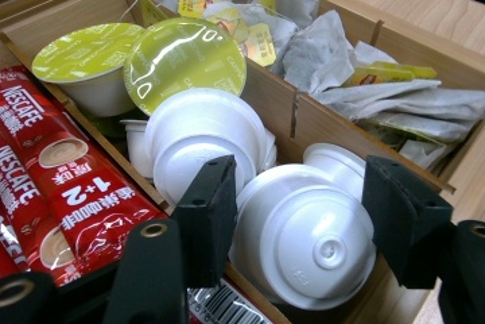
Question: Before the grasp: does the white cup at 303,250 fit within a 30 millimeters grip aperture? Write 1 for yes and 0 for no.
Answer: 0

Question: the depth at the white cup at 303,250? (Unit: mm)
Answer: 81 millimeters

